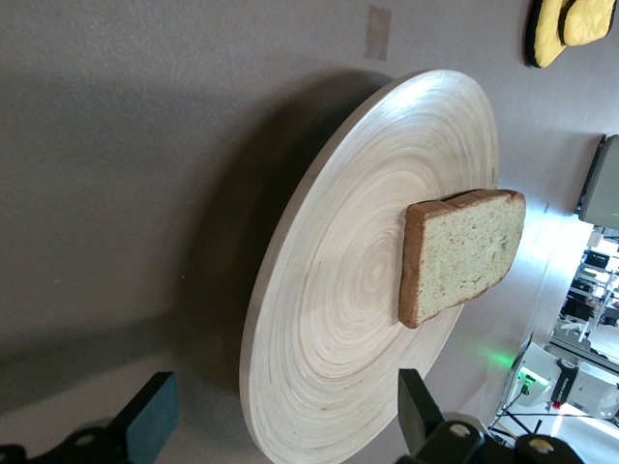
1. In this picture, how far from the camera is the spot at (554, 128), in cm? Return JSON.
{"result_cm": 61.2}
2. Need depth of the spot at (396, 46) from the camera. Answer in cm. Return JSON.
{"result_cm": 25.2}
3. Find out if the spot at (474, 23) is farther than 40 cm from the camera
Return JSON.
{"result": false}
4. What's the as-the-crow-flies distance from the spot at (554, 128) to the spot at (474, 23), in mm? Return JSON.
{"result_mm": 393}
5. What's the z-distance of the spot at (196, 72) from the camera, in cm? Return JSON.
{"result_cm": 15.8}
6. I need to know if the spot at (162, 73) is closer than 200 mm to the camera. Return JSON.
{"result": true}
